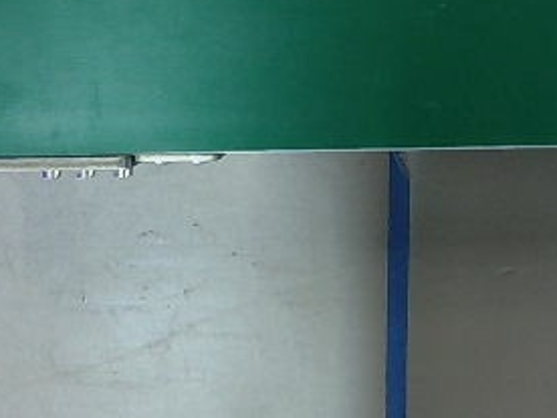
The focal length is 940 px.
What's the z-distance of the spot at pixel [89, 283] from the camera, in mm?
Estimated at 459 millimetres.
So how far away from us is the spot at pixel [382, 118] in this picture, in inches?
Roughly 14.3 inches from the viewpoint.
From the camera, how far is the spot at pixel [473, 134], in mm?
Around 362 millimetres.
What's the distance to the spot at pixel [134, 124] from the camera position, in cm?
Depth: 37.2 centimetres.
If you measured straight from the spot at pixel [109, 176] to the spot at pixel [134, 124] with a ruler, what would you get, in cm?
Estimated: 8.1 centimetres.
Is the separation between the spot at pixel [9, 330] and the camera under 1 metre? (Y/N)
Y
